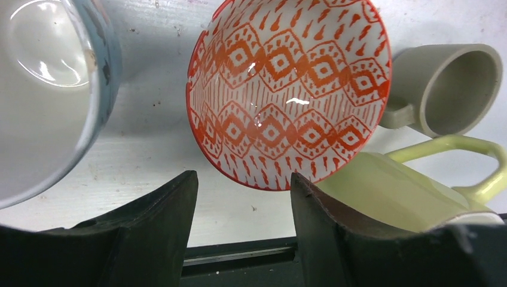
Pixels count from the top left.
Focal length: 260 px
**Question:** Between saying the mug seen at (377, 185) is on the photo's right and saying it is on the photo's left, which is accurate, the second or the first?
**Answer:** The first

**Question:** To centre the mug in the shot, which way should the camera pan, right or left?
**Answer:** Right

